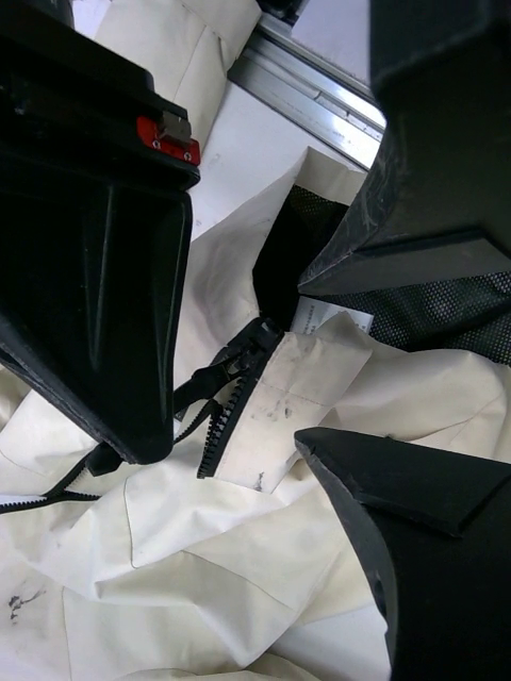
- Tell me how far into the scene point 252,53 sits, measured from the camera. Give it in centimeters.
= 32.7
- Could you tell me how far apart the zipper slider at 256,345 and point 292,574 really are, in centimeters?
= 24.2
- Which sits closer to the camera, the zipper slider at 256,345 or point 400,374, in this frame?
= zipper slider at 256,345
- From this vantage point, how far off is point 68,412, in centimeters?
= 11.9
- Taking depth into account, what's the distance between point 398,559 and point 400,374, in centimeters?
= 21.3
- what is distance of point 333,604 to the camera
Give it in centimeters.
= 34.5
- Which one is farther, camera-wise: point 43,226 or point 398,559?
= point 43,226
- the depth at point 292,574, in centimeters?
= 32.4
